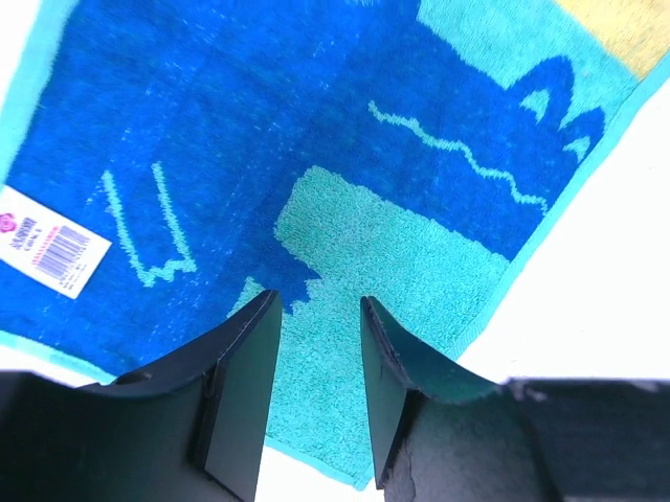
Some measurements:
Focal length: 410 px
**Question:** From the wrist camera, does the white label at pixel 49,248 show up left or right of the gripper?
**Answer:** left

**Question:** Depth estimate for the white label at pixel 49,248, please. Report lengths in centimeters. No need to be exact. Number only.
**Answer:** 19

